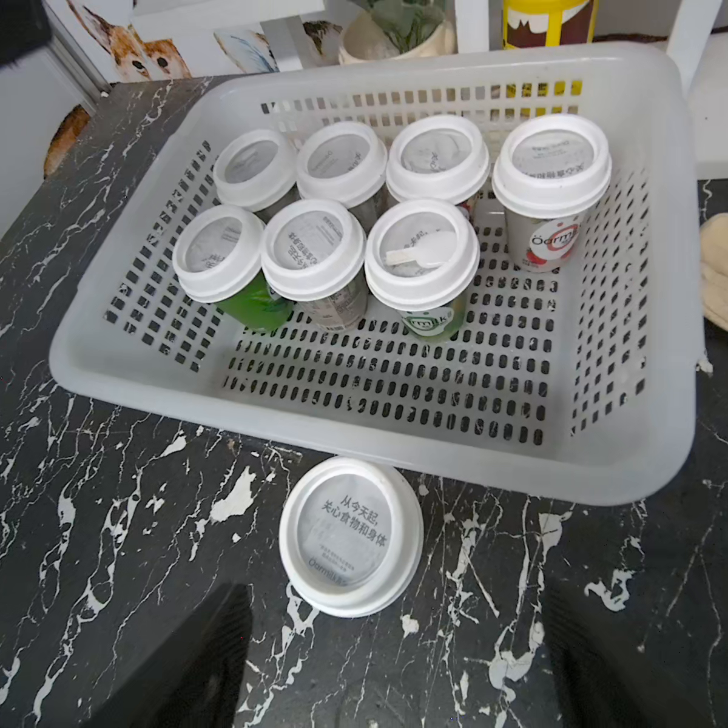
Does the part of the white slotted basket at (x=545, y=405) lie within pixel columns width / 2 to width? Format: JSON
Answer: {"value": "yes"}
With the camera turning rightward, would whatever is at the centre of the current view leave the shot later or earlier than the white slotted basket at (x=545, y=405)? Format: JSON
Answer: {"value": "earlier"}
